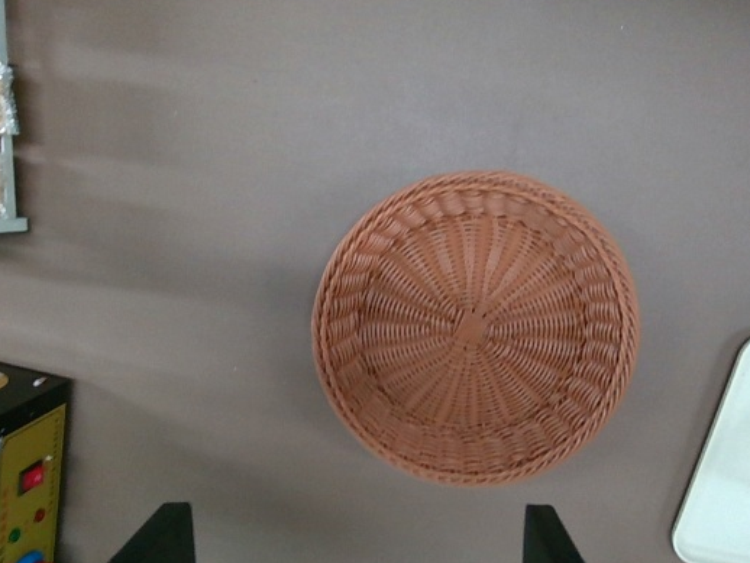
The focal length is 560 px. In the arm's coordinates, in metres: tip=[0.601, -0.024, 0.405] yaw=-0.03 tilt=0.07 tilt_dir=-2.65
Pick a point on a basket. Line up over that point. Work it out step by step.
Basket: at (477, 322)
Where the gripper would land: (413, 307)
Gap right in the image ≈ 0.061 m
Gap up in the image ≈ -0.014 m
Image right, in the arm's axes = (cos(yaw), sin(yaw)) = (cos(-0.03), sin(-0.03)) = (1.000, -0.030)
Image up, in the arm's axes = (-sin(yaw), cos(yaw)) = (0.030, 1.000)
Move = gap right × image right + gap up × image up = 0.061 × (1.000, -0.030) + (-0.014) × (0.030, 1.000) = (0.061, -0.016) m
Target = tip + move = (0.601, -0.024) + (0.061, -0.016) = (0.662, -0.040) m
Distance to move = √(0.061² + (-0.016)²) = 0.063 m
Lined up already (within 0.02 m)? 0.063 ≥ 0.02, so no
